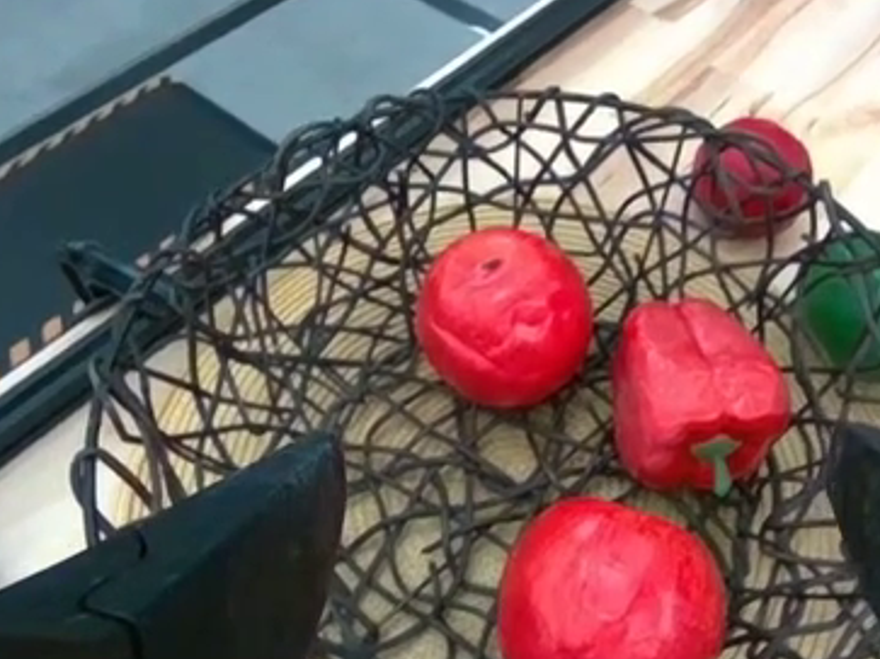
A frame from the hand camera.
The separation between the fingertips and the red pepper measures 21 centimetres.
